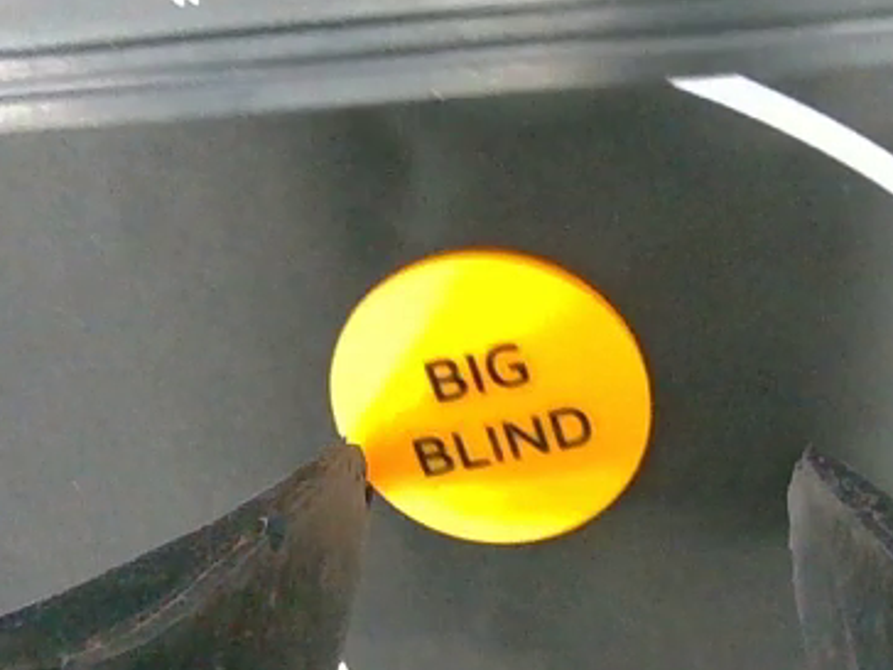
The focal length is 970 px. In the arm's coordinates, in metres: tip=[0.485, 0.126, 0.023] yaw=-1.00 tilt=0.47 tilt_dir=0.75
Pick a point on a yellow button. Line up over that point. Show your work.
Yellow button: pixel (491, 393)
Going straight down, the gripper lands at: (574, 465)
Gap right in the image ≈ -0.013 m
Gap up in the image ≈ 0.012 m
Image right, in the arm's axes = (cos(yaw), sin(yaw)) = (cos(-1.00), sin(-1.00)) = (0.540, -0.841)
Image up, in the arm's axes = (-sin(yaw), cos(yaw)) = (0.841, 0.540)
Move = gap right * image right + gap up * image up = -0.013 * (0.540, -0.841) + 0.012 * (0.841, 0.540) = (0.003, 0.017) m
Goal = tip + move = (0.485, 0.126) + (0.003, 0.017) = (0.488, 0.143) m
Distance to move = sqrt(0.003^2 + 0.017^2) = 0.017 m
Lined up to begin with (within 0.02 m)? 0.017 < 0.02, so yes
